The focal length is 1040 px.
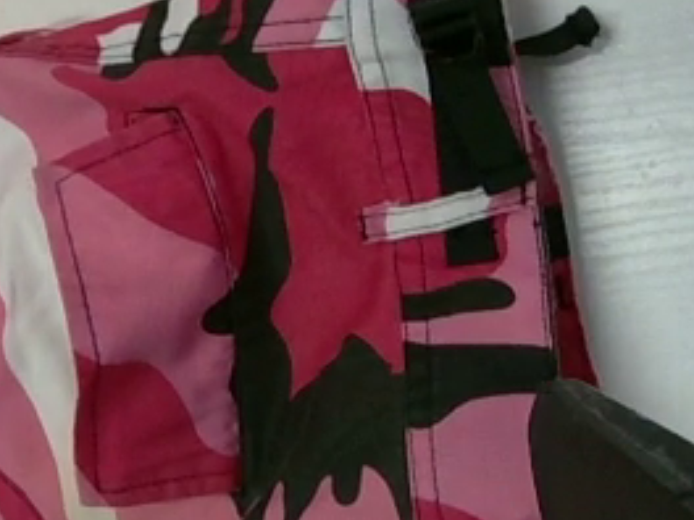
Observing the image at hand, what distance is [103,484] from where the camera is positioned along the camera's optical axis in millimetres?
327

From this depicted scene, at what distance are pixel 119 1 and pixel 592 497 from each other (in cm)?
31.0

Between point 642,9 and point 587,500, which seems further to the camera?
point 642,9

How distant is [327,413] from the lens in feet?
1.032

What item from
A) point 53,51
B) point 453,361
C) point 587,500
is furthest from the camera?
point 53,51

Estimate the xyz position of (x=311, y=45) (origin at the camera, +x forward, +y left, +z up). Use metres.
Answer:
(0.311, 0.011, 0.064)

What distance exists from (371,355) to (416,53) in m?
0.089

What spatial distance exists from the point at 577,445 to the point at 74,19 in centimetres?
31.6

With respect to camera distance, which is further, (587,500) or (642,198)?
(642,198)

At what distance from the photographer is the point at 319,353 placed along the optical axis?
0.319m

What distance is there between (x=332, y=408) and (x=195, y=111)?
0.334 feet

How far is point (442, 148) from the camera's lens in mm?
304

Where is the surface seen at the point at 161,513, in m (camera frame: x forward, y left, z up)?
(0.343, 0.062, -0.085)

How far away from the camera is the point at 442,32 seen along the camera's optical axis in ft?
0.952

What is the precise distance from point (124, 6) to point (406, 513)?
0.213 meters

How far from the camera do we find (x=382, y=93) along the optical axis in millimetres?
308

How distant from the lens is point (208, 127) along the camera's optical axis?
323 millimetres

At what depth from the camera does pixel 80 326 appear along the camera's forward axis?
31.4cm

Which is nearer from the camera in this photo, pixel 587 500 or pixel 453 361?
pixel 587 500

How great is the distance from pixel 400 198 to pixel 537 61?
6.1 centimetres

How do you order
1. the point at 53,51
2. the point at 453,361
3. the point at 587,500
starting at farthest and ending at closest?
the point at 53,51
the point at 453,361
the point at 587,500

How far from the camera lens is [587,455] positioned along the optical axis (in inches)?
4.91

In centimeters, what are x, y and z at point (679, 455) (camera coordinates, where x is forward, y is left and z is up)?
(10.9, -3.4, -2.0)
